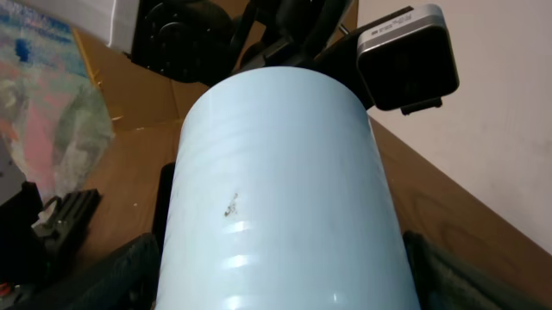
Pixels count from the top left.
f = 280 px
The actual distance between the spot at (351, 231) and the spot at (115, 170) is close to 0.759 metres.
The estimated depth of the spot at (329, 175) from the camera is 0.076 metres.
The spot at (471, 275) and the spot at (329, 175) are 0.040 metres apart.
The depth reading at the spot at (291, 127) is 0.084 metres.
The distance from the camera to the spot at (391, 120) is 0.796 metres.
